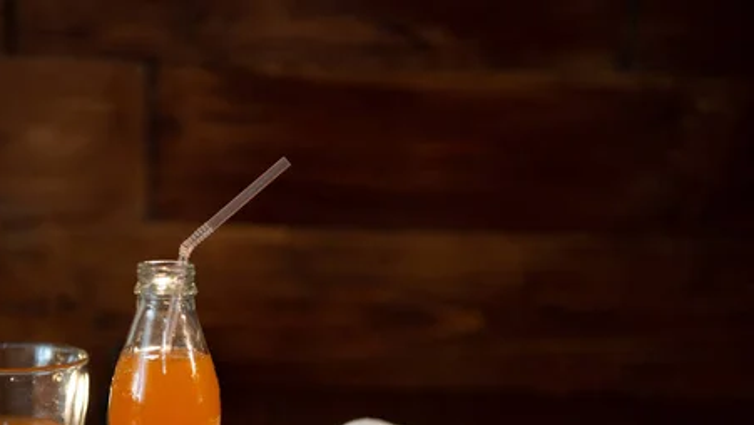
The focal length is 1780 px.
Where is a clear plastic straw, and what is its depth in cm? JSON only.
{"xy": [211, 230], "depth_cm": 88.3}
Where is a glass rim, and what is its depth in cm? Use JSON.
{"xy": [2, 370], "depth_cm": 91.9}
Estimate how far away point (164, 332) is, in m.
0.869
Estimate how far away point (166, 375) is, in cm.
86.4
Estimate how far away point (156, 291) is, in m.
0.862
